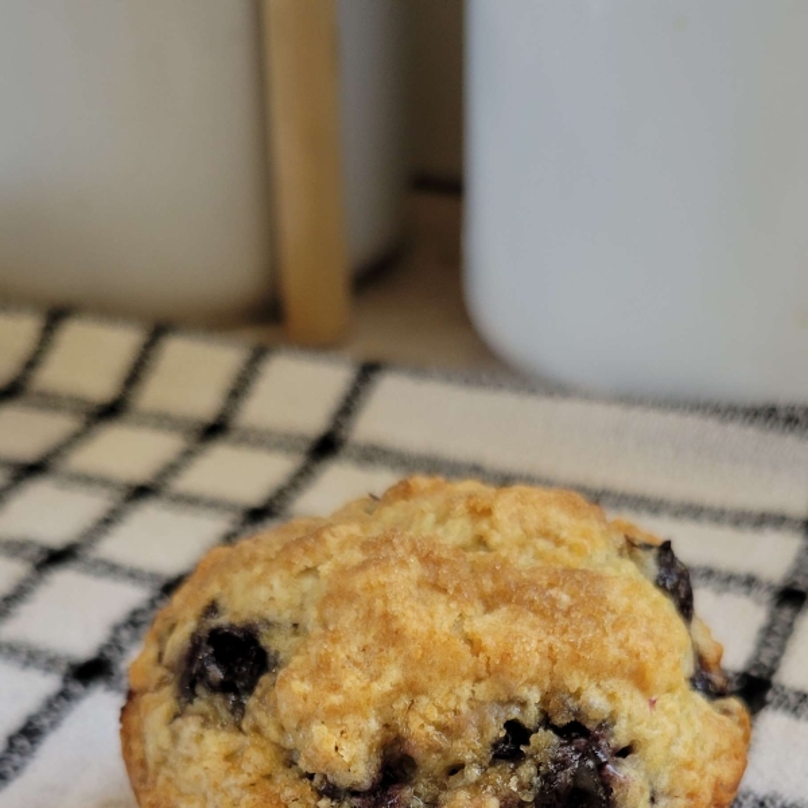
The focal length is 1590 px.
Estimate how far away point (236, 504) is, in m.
0.298
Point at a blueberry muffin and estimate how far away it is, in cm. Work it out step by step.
Pixel: (434, 667)
Opposite edges: (132, 672), (719, 656)
Apparent size = √((719 − 132)² + (672 − 656)²) = 587 px
Physical size ≈ 7.5 cm
Depth = focal length × physical size ÷ apparent size = 1590 × 7.5 ÷ 587 = 20.3 cm
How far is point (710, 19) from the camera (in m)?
0.266
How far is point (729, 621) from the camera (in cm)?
26.0
